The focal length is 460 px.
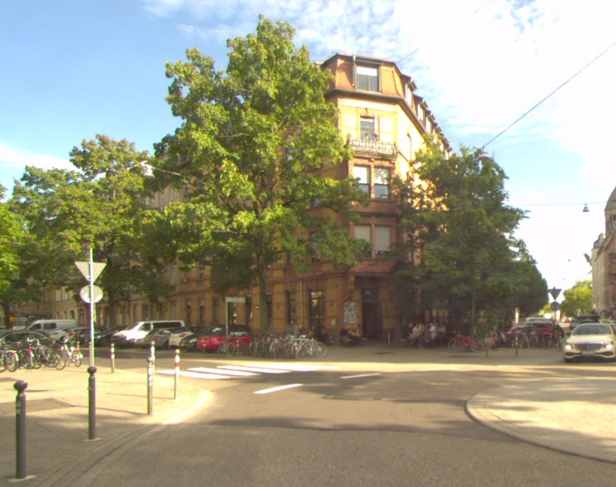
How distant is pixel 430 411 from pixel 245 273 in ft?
64.5

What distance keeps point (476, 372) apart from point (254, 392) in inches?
268

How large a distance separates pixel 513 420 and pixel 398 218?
23615 millimetres

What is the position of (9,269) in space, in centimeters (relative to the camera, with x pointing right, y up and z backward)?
(-1536, -182, -3090)

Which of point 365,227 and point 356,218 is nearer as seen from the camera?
point 356,218

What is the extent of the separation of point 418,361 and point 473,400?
953 centimetres

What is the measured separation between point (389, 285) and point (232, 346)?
10.2 m

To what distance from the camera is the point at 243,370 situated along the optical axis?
1722cm

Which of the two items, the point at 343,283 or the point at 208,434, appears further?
the point at 343,283

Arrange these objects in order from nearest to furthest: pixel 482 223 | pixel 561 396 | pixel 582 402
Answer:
1. pixel 582 402
2. pixel 561 396
3. pixel 482 223

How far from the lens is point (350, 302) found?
1147 inches

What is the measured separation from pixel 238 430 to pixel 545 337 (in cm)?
2121

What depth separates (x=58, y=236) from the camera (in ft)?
131

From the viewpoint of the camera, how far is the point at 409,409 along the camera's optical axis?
8.00 m

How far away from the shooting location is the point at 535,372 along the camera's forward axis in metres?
12.9

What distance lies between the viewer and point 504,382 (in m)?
10.8

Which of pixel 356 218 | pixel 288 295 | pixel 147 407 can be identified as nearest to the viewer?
pixel 147 407

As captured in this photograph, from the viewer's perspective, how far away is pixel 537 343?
23091mm

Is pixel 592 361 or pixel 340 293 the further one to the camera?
pixel 340 293

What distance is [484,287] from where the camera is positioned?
66.8ft

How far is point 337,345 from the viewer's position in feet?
94.9

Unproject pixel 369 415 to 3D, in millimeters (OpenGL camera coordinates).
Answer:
(1025, -2919, -7680)

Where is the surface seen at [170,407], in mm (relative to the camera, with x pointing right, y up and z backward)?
(-2584, -3229, -9824)
